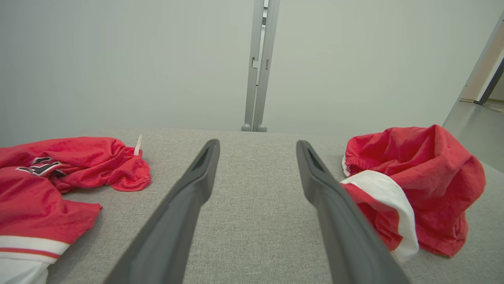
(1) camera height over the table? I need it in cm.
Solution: 21.7
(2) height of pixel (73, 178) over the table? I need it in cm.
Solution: 2.3
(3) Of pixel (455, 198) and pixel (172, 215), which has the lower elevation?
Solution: pixel (455, 198)
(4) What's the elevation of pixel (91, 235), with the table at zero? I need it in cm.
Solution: 0.0
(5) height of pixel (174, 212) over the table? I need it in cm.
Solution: 16.0
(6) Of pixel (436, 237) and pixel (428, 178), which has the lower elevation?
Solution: pixel (436, 237)
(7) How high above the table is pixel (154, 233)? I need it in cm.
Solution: 15.9
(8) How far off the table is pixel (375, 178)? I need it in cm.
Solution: 9.1
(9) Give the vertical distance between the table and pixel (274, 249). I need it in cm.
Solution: 0.0
